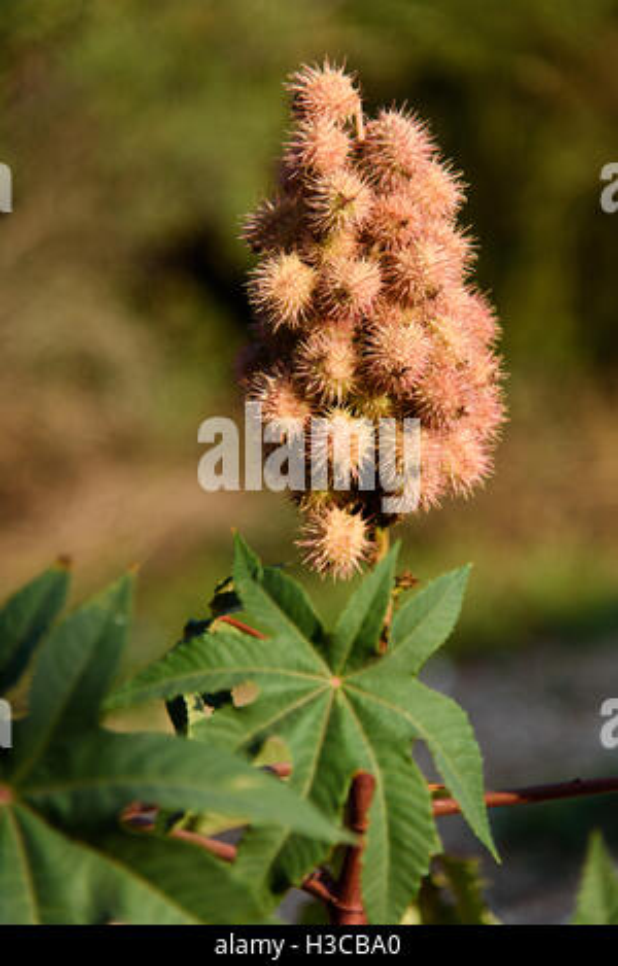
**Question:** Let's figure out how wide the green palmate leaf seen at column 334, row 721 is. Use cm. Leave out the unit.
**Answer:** 12.6

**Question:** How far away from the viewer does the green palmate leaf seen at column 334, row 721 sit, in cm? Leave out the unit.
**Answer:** 59.2

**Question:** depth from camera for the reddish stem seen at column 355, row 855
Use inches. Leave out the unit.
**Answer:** 24.2

